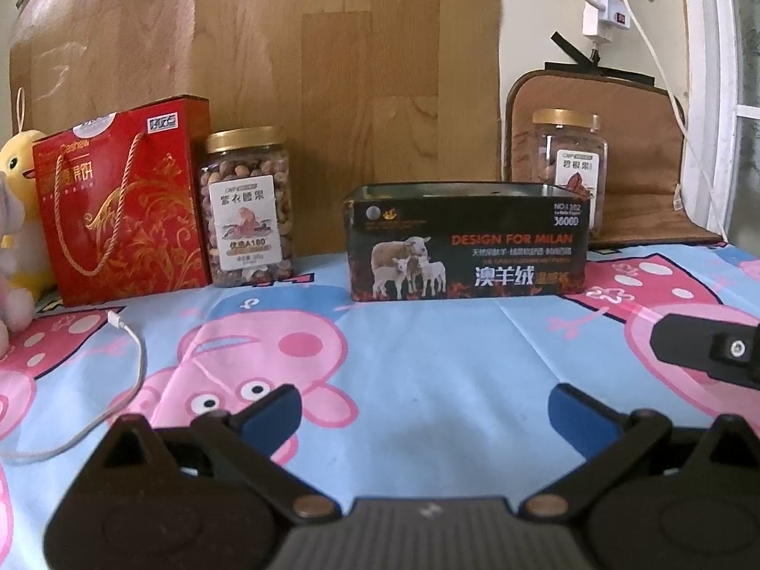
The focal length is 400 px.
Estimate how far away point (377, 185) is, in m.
0.398
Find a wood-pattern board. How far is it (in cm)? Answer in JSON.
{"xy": [251, 49], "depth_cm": 38.1}
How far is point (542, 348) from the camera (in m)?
0.247
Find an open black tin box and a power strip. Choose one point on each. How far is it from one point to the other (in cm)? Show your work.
Open black tin box: pixel (468, 245), depth ≈ 30.3 cm
Power strip: pixel (606, 11), depth ≈ 40.1 cm
Offset in the image plane ≈ 41.3 cm
Depth offset = 40.1 − 30.3 = 9.8 cm
Distance = √(offset in the image plane² + depth offset²) = √(41.3² + 9.8²) = 42.4 cm
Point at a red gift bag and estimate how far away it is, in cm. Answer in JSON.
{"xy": [124, 199], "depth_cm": 29.3}
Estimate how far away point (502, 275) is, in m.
0.313
